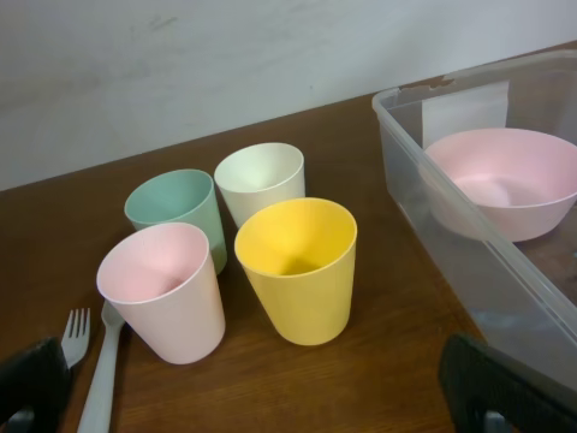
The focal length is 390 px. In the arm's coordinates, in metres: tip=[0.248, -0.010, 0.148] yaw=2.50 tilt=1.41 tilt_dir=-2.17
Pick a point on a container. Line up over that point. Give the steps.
Container: pixel (547, 289)
Where the gripper would land: below the image
Gap right in the image ≈ 0.118 m
Gap up in the image ≈ 0.066 m
Image right, in the arm's axes = (cos(yaw), sin(yaw)) = (cos(2.50), sin(2.50)) = (-0.801, 0.598)
Image up, in the arm's axes = (-sin(yaw), cos(yaw)) = (-0.598, -0.801)
Move = gap right × image right + gap up × image up = 0.118 × (-0.801, 0.598) + 0.066 × (-0.598, -0.801) = (-0.134, 0.018) m
New position = tip + move = (0.248, -0.010) + (-0.134, 0.018) = (0.114, 0.008) m
Length of the move = √((-0.134)² + 0.018²) = 0.135 m
Lined up already (within 0.02 m)? 0.135 ≥ 0.02, so no
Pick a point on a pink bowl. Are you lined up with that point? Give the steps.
Pink bowl: pixel (519, 170)
Where the gripper would land: below the image
Gap right in the image ≈ 0.213 m
Gap up in the image ≈ 0.255 m
Image right, in the arm's axes = (cos(yaw), sin(yaw)) = (cos(2.50), sin(2.50)) = (-0.801, 0.598)
Image up, in the arm's axes = (-sin(yaw), cos(yaw)) = (-0.598, -0.801)
Move = gap right × image right + gap up × image up = 0.213 × (-0.801, 0.598) + 0.255 × (-0.598, -0.801) = (-0.323, -0.077) m
New position = tip + move = (0.248, -0.010) + (-0.323, -0.077) = (-0.075, -0.087) m
Length of the move = √((-0.323)² + (-0.077)²) = 0.332 m
Lined up (within 0.02 m)? 0.332 ≥ 0.02, so no
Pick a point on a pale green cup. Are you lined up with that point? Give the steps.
Pale green cup: pixel (176, 199)
Where the gripper would land: below the image
Gap right in the image ≈ -0.102 m
Gap up in the image ≈ 0.250 m
Image right, in the arm's axes = (cos(yaw), sin(yaw)) = (cos(2.50), sin(2.50)) = (-0.801, 0.598)
Image up, in the arm's axes = (-sin(yaw), cos(yaw)) = (-0.598, -0.801)
Move = gap right × image right + gap up × image up = -0.102 × (-0.801, 0.598) + 0.250 × (-0.598, -0.801) = (-0.068, -0.261) m
New position = tip + move = (0.248, -0.010) + (-0.068, -0.261) = (0.180, -0.271) m
Length of the move = √((-0.068)² + (-0.261)²) = 0.270 m
Lined up (within 0.02 m)? 0.270 ≥ 0.02, so no
